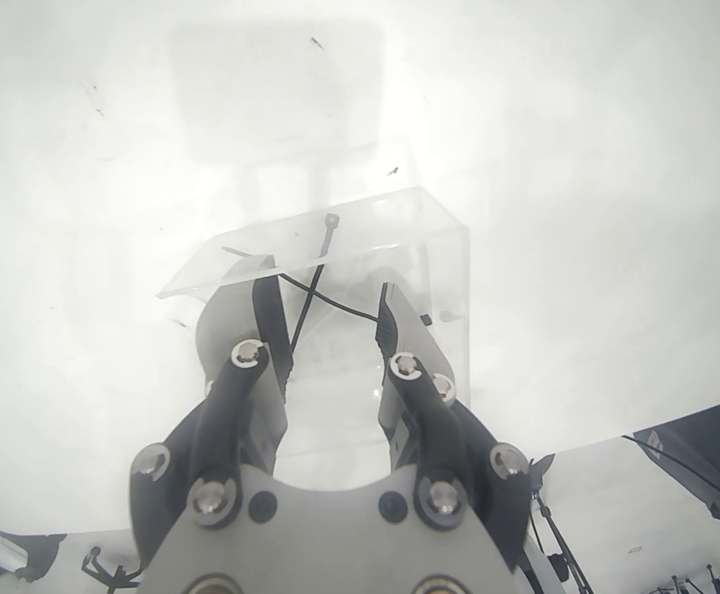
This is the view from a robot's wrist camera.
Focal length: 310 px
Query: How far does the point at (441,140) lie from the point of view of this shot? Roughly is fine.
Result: approximately 14 centimeters
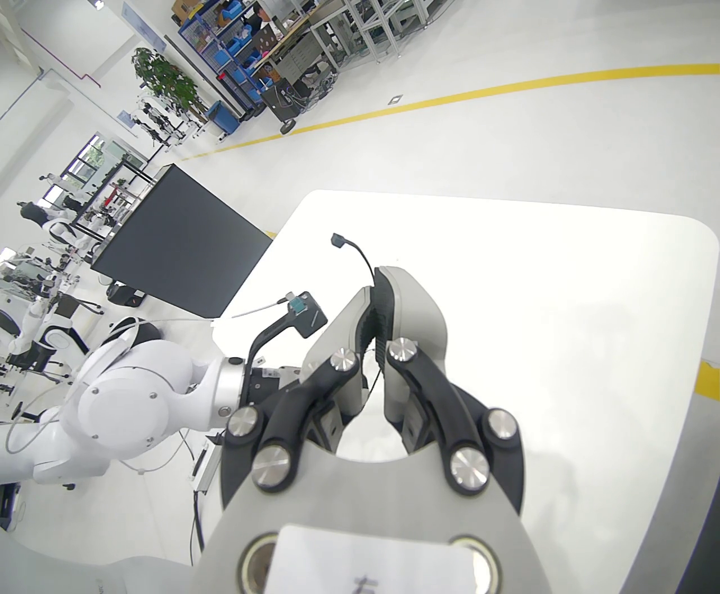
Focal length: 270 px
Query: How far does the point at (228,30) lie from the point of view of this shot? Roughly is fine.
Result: approximately 419 centimeters
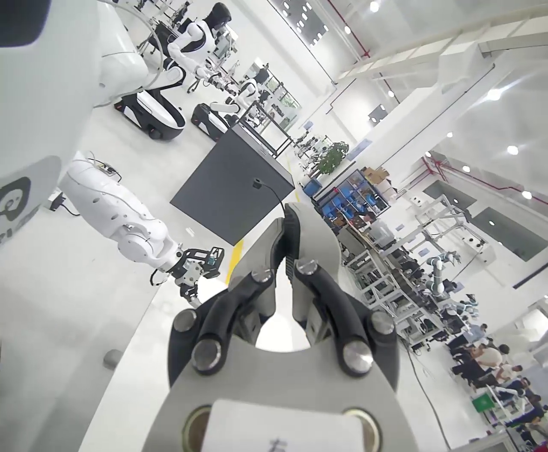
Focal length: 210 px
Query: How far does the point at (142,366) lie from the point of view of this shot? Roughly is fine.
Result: approximately 45 centimeters
